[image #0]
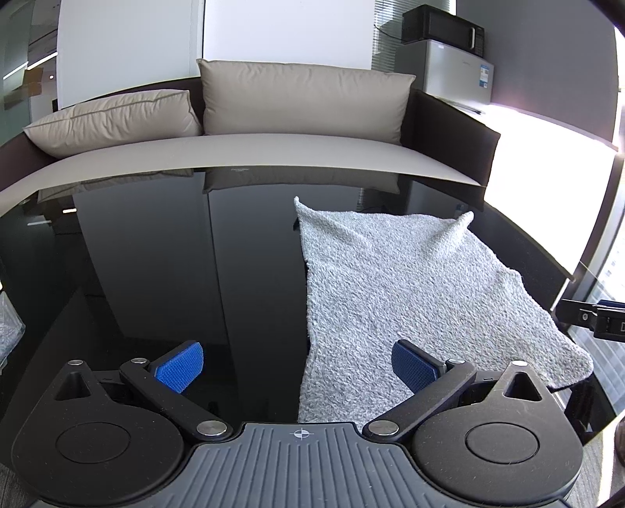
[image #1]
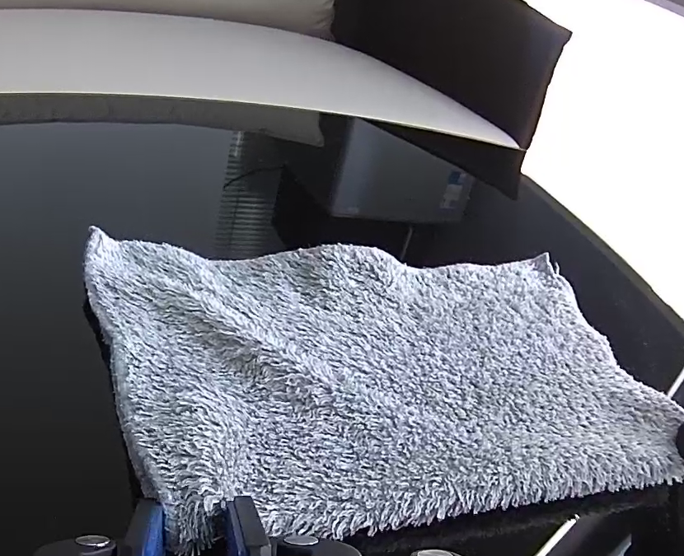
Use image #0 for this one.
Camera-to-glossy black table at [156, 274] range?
The camera is 269 mm from the glossy black table at [156, 274].
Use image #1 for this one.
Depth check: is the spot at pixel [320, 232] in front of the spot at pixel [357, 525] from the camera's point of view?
No
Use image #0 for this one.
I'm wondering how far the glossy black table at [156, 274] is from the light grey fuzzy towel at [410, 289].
Somewhere around 245 mm.
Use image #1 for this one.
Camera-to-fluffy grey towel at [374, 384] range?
Maybe 212 mm.
